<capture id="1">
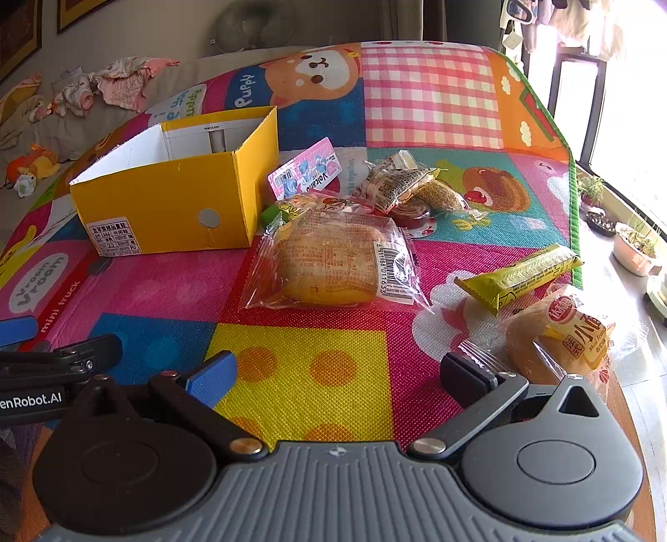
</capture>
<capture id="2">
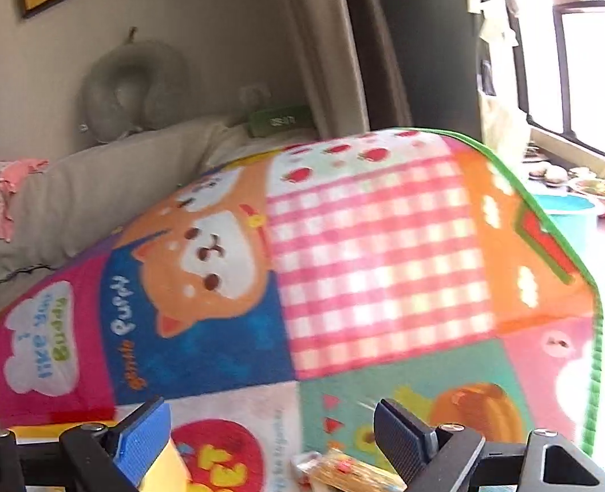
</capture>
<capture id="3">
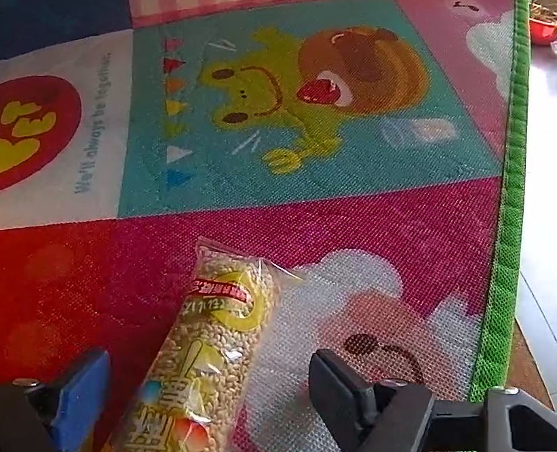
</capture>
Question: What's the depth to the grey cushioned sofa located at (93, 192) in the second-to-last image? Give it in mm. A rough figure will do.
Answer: ~1015mm

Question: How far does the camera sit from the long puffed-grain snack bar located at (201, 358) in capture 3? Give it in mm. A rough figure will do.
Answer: ~135mm

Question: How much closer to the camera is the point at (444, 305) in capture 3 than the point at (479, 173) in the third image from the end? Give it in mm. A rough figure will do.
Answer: 143mm

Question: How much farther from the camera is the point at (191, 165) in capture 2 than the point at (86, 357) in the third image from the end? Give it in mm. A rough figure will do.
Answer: 869mm

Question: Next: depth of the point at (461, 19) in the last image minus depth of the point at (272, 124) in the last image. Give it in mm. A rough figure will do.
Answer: ~68mm

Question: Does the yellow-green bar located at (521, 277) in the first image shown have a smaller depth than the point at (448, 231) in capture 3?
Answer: Yes

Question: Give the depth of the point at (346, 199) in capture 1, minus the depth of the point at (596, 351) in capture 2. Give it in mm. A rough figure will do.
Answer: -75mm

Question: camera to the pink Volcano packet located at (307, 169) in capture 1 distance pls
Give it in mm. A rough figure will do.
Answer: ~293mm

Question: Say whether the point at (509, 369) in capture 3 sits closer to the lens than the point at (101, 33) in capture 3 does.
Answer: Yes

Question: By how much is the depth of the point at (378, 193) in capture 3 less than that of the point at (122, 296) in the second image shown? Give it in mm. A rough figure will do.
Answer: 181mm

